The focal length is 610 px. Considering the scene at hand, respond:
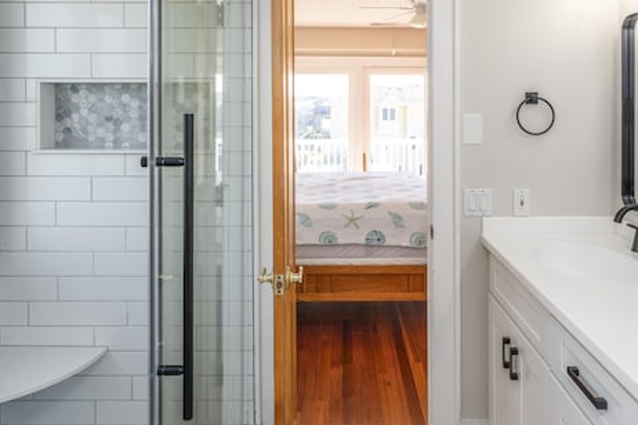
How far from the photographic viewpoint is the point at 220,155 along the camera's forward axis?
2053mm

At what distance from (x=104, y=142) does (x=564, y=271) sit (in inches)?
75.6

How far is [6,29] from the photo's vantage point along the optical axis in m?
2.44

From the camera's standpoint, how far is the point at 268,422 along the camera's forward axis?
2.64 metres

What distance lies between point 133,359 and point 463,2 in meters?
2.03

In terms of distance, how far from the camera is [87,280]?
8.36 feet

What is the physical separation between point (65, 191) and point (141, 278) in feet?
1.52

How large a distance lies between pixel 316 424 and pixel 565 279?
1524mm

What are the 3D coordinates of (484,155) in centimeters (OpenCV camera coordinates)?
(70, -24, 252)

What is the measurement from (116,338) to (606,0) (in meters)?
2.48

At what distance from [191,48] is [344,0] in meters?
4.42

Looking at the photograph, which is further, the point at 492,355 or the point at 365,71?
the point at 365,71

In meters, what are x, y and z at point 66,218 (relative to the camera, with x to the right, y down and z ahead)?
(-1.02, 0.02, 2.51)

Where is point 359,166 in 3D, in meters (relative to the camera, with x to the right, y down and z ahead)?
(0.52, -0.59, 7.64)

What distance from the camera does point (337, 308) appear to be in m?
4.66

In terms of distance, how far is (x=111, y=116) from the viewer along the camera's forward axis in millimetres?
2536

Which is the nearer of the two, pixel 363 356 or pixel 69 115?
pixel 69 115

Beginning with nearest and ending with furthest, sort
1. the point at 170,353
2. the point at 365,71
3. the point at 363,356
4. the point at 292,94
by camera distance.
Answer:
the point at 170,353 < the point at 292,94 < the point at 363,356 < the point at 365,71

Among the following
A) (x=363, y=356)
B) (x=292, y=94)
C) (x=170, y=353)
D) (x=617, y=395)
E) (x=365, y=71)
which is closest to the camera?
(x=617, y=395)

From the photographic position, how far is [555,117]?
2494mm

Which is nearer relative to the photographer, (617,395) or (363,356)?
(617,395)

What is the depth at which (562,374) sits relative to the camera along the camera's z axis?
1606mm

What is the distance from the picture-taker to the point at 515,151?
8.25ft
